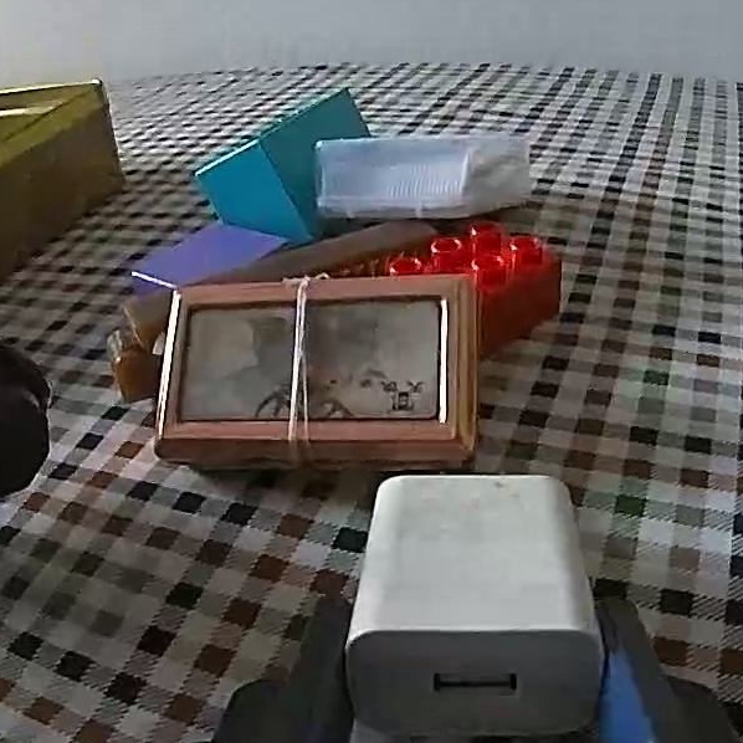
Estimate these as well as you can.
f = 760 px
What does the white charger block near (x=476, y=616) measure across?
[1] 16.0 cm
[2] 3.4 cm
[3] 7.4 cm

2

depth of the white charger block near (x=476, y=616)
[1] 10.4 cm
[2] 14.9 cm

1

